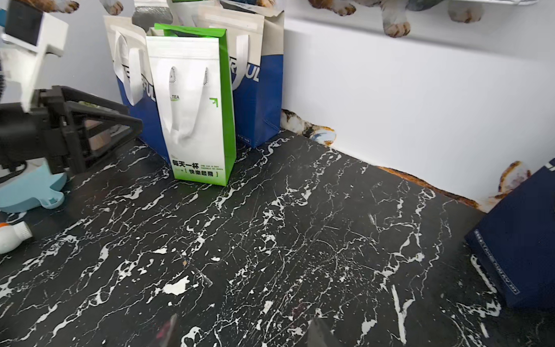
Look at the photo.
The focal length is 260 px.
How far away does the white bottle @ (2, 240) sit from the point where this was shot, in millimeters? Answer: Roughly 376 millimeters
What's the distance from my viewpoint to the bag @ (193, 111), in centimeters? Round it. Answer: Roughly 44 centimeters
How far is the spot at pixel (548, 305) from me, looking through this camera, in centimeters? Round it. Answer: Roughly 39 centimeters
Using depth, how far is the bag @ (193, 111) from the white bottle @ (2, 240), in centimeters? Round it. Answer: Roughly 39 centimeters
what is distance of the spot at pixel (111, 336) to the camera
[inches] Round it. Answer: Roughly 13 inches
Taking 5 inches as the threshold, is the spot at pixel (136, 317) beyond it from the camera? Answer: Yes
